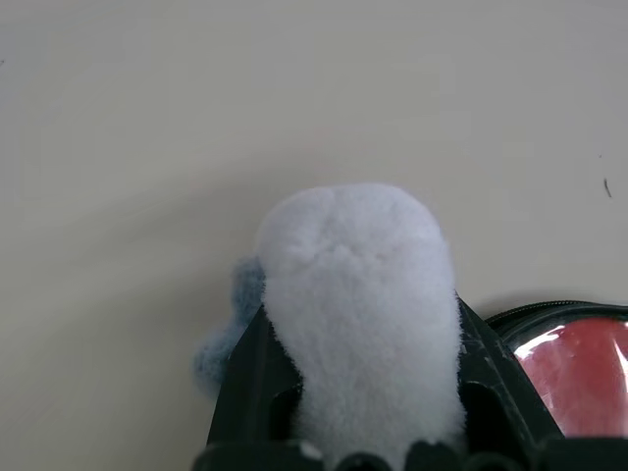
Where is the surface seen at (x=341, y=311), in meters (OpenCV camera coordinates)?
(0.005, 0.012, 0.065)

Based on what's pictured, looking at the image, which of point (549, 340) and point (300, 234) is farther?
point (549, 340)

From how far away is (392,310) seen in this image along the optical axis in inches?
2.51

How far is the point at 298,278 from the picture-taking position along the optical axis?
0.227 feet

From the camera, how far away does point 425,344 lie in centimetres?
6.2

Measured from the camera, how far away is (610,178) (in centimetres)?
19.4

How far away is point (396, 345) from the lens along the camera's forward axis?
0.204ft

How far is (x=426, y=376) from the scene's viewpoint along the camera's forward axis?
61 mm

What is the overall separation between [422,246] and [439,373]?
0.071 feet

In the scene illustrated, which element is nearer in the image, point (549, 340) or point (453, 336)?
point (453, 336)

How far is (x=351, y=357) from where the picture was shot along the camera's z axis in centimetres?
6.3

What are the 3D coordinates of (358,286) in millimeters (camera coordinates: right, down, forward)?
(7, 8, 65)

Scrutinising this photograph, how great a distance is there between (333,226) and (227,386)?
33 millimetres

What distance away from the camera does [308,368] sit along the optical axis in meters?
0.065

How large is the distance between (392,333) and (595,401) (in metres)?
0.153

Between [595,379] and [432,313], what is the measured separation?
0.147 metres
